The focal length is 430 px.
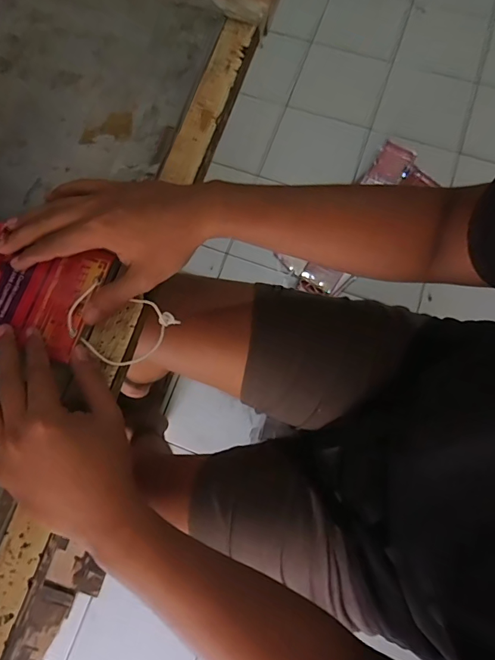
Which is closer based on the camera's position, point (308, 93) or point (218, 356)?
point (218, 356)

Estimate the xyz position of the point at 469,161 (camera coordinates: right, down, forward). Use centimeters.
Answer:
(76.6, -59.1, 156.1)

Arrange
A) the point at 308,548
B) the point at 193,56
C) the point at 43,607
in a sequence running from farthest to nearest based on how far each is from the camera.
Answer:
the point at 43,607 → the point at 308,548 → the point at 193,56

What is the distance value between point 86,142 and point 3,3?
0.693 feet

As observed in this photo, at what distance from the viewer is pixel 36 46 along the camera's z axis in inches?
17.23

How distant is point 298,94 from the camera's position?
4.988ft

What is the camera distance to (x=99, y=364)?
1.175ft

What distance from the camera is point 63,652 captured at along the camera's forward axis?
3.540 feet

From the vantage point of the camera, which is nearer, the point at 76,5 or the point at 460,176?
the point at 76,5

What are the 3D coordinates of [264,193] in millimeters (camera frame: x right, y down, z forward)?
(14, -125, 393)

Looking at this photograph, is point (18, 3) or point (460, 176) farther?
point (460, 176)

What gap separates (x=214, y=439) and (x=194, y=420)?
0.085m

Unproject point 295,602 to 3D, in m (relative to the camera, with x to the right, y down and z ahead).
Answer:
(0.040, 0.235, 0.378)

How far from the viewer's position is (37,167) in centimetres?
40.2

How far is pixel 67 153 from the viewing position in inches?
16.13

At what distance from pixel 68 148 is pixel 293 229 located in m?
0.240

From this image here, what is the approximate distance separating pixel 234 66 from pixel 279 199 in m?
0.174

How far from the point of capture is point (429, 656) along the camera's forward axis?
0.471 meters

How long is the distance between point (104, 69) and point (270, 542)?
22.74 inches

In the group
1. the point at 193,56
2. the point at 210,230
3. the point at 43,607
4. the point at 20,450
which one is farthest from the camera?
the point at 43,607

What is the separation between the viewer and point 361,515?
1.548 feet

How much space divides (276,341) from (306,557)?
0.872 feet

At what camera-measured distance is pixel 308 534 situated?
532 mm
